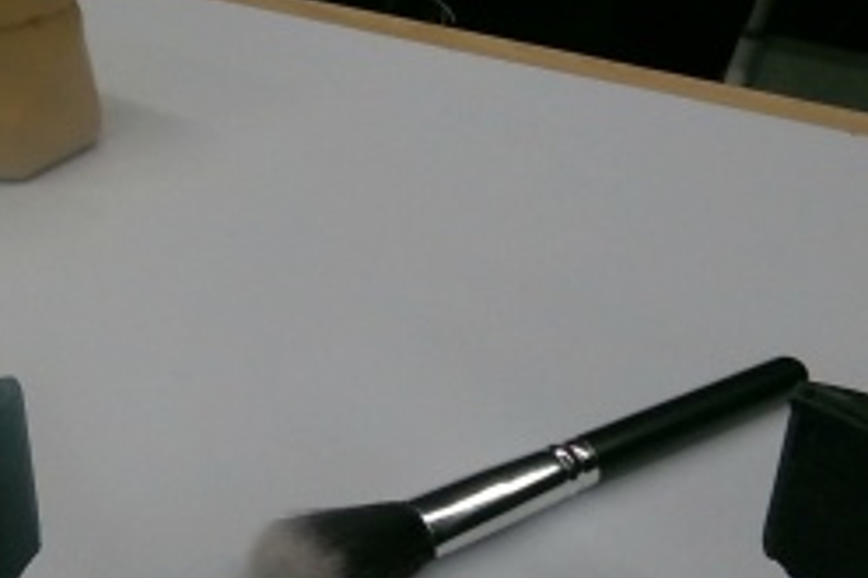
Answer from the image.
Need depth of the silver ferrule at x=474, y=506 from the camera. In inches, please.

Around 6.3 in.

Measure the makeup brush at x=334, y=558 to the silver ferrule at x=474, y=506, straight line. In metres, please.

Roughly 0.034 m in a straight line.

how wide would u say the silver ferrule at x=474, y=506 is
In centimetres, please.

Best guess: 1.2 cm.

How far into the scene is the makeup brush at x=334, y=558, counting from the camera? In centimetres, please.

Close to 14.7 cm.

